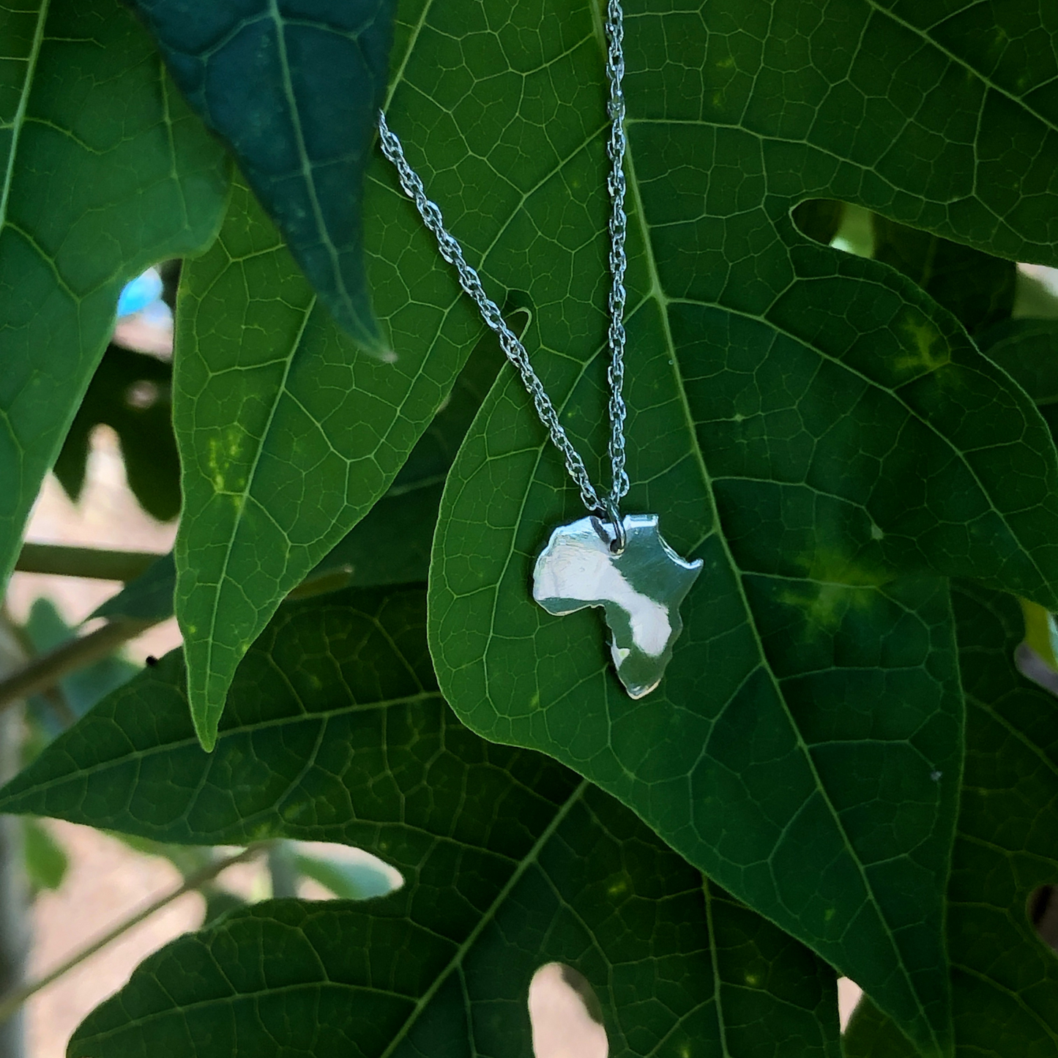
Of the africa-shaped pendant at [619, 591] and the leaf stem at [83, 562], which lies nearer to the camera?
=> The africa-shaped pendant, by the look of it.
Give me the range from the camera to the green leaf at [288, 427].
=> Maybe 142 millimeters.
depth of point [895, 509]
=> It's 151 millimeters away.
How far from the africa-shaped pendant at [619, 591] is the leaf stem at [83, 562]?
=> That's roughly 98 millimeters.
